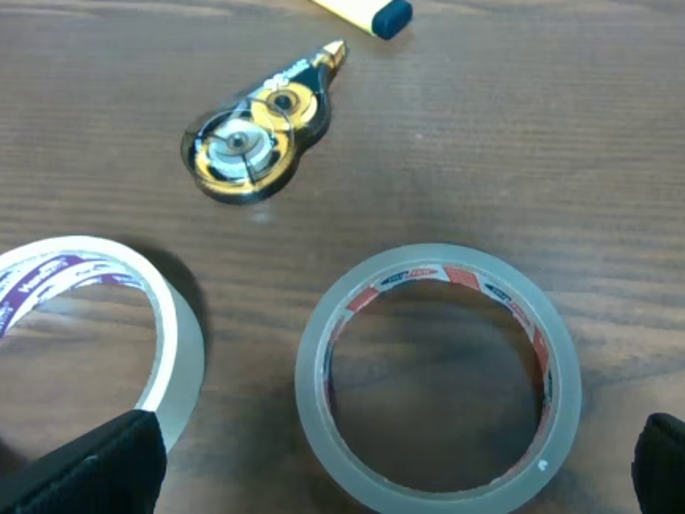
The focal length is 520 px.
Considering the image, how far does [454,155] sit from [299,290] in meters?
0.09

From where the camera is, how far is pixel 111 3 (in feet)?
0.97

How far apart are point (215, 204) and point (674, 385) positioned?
0.19 metres

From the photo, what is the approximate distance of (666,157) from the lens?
20.9cm

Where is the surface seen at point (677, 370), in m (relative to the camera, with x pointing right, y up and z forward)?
(0.117, -0.040, 0.168)

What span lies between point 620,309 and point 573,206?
1.84 inches

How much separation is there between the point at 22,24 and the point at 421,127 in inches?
8.97

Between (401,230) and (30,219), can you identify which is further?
(30,219)

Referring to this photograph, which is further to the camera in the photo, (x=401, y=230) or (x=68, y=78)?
(x=68, y=78)

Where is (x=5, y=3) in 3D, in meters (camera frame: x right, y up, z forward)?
(-0.186, 0.141, 0.305)

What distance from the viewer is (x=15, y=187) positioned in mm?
241

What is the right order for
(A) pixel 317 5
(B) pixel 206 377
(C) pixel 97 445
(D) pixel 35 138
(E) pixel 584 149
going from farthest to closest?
(A) pixel 317 5, (D) pixel 35 138, (E) pixel 584 149, (B) pixel 206 377, (C) pixel 97 445

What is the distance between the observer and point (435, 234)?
8.07 inches

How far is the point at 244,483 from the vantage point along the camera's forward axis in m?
0.17

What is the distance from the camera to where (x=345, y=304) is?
182 millimetres

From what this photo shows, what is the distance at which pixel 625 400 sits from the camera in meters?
0.17

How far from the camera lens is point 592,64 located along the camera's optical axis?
238 mm

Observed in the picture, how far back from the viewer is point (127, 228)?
223mm

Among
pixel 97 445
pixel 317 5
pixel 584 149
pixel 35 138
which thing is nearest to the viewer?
pixel 97 445

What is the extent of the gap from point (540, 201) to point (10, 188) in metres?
0.23

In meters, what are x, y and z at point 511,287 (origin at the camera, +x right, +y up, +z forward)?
(0.059, -0.011, 0.175)

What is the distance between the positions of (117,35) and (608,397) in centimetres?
29.1

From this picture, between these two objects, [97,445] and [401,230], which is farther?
[401,230]
